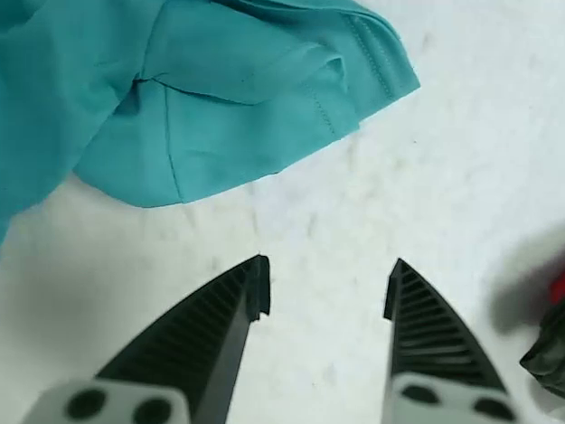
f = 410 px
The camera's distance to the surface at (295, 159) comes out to 8.3 inches.
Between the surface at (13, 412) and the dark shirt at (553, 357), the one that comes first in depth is the dark shirt at (553, 357).
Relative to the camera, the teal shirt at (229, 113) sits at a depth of 7.9 inches.
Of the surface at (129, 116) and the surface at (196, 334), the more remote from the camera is the surface at (129, 116).
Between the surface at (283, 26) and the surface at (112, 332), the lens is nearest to the surface at (283, 26).
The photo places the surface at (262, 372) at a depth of 10.2 inches.
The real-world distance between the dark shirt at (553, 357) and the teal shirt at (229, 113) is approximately 8.3 inches.
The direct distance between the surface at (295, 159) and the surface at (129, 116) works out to 3.2 inches.
